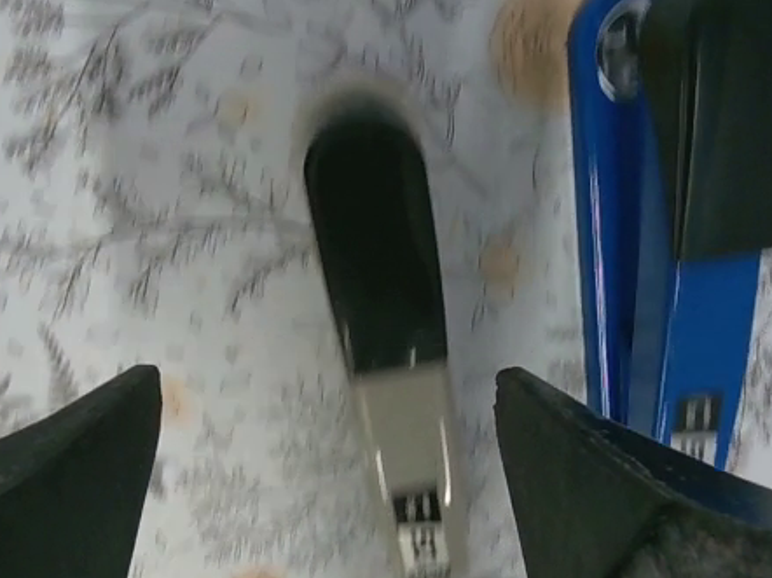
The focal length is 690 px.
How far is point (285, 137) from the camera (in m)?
0.203
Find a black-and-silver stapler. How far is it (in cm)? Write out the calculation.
Position in the image: (383, 301)
Edge pixels: (343, 349), (446, 330)
Size in the image = sqrt((446 - 343)^2 + (349 - 330)^2) = 105 px
Real size: about 2.5 cm
Depth = focal length * real size / size in the image = 690 * 2.5 / 105 = 16.4 cm
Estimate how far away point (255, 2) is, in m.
0.193
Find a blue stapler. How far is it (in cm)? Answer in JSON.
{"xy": [673, 203], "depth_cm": 16.0}
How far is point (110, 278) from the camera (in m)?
0.215
